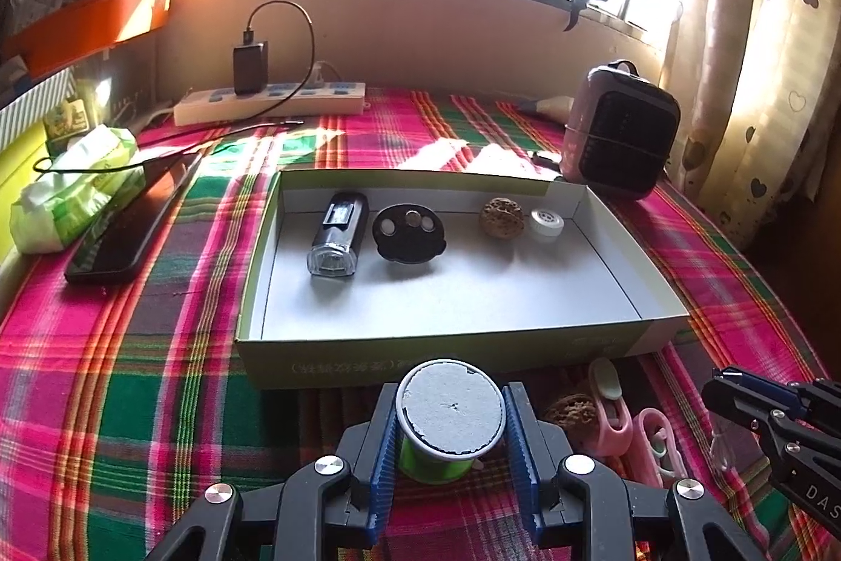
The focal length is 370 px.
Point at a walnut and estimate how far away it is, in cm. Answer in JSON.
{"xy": [501, 215], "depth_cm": 25.0}
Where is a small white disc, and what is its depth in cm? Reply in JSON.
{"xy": [545, 223], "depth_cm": 26.0}
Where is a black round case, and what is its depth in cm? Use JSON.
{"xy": [408, 234], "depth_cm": 22.6}
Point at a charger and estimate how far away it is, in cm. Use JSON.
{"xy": [250, 68], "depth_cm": 34.3}
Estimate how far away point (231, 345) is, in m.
0.166
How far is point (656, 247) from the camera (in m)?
0.320
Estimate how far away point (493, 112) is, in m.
0.509
